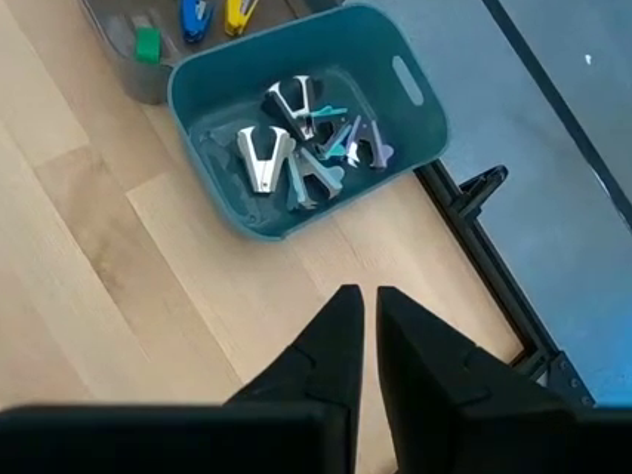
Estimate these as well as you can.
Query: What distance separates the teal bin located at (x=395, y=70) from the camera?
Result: 0.416 meters
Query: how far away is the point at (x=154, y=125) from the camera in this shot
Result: 0.399 meters
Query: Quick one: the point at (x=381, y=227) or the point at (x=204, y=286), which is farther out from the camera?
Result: the point at (x=381, y=227)
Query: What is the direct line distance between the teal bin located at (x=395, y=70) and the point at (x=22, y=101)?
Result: 0.302 meters
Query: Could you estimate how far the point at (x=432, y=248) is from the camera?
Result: 0.460 meters
